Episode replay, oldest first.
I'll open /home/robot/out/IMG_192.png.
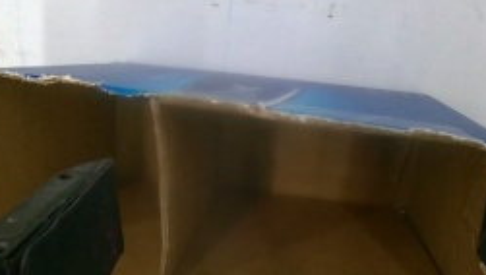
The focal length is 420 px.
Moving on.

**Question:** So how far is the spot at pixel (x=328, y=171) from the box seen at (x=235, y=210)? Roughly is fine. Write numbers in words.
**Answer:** Eight centimetres.

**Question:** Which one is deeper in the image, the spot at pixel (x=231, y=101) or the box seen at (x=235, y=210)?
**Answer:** The box seen at (x=235, y=210).

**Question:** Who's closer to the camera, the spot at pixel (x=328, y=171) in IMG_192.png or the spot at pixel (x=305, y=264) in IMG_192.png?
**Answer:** The spot at pixel (x=305, y=264) in IMG_192.png.

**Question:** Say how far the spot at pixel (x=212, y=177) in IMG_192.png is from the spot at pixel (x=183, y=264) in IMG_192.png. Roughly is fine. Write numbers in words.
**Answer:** Nine centimetres.

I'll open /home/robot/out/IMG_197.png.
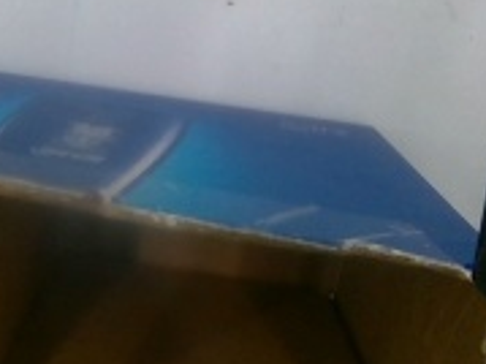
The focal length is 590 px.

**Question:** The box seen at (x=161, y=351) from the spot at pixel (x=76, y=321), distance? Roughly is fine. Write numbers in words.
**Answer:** Four centimetres.

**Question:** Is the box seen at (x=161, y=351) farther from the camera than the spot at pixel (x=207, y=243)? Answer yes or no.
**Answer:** No.

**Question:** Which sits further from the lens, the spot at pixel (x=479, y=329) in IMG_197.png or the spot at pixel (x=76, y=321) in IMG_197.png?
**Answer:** The spot at pixel (x=76, y=321) in IMG_197.png.

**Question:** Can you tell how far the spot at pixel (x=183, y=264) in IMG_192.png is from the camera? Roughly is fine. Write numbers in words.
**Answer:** Twenty-three centimetres.

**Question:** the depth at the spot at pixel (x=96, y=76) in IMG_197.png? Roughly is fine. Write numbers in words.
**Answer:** Twenty-nine centimetres.

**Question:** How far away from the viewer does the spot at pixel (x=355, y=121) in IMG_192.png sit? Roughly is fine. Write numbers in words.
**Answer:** Seventeen centimetres.

